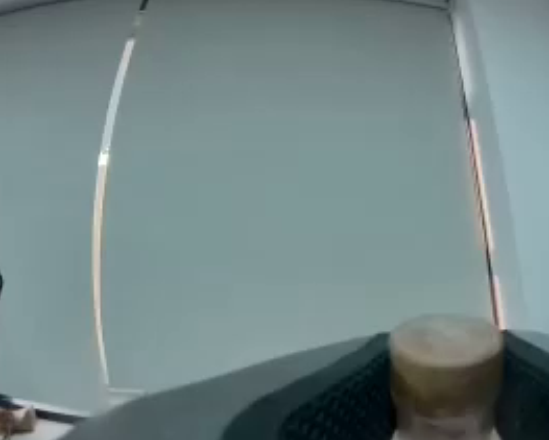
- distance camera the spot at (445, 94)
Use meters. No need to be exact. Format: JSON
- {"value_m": 1.4}
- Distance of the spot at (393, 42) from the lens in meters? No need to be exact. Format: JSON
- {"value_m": 1.5}
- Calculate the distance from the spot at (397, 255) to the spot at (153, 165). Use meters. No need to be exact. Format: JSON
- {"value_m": 1.1}
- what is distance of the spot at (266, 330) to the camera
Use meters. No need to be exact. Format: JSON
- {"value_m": 1.4}
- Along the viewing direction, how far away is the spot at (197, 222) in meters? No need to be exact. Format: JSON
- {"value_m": 1.4}
